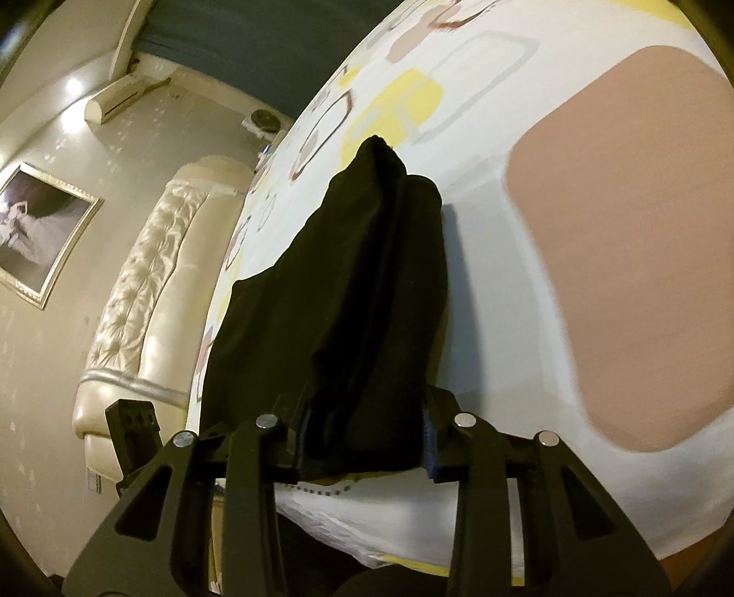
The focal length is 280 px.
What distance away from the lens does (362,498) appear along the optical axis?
142 mm

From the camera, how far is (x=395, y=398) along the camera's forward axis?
4.23 inches

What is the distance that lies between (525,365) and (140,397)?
1.277m

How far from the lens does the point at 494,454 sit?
61 mm

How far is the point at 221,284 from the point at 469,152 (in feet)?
3.801

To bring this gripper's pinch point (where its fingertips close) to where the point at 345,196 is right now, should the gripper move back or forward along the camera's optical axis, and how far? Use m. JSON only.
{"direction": "forward", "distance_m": 0.034}

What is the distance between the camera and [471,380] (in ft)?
0.396

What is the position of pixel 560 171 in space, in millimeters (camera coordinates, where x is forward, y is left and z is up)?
(110, -100, 64)

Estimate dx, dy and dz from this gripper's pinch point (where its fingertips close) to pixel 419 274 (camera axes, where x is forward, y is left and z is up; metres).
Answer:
(0.003, -0.023, 0.046)

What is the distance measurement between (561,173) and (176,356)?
4.290ft

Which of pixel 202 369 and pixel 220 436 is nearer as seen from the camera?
pixel 220 436

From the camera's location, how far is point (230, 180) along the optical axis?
1.609 meters

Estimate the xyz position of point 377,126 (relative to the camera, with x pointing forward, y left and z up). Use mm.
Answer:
(327, -13, 223)

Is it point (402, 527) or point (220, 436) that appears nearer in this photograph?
point (220, 436)

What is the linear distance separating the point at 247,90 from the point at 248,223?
7.823 feet

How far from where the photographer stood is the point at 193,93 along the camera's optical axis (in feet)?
7.238

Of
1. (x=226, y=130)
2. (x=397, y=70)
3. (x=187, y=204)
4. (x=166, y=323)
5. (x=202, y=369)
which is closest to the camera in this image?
(x=397, y=70)

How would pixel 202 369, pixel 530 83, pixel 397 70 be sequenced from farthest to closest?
pixel 202 369 > pixel 397 70 > pixel 530 83

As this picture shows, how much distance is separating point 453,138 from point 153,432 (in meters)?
0.435

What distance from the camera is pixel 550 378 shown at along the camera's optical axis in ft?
0.299

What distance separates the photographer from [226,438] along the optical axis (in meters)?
0.074

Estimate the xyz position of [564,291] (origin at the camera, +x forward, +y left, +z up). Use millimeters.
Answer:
(98, -82, 1)

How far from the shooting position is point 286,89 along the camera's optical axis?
2281 millimetres

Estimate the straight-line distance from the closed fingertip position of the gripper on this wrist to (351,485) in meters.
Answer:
0.090

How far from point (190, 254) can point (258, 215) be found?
2.064ft

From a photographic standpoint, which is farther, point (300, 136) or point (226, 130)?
point (226, 130)

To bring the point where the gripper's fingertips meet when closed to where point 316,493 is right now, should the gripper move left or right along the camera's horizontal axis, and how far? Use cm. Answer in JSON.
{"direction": "left", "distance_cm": 4.0}
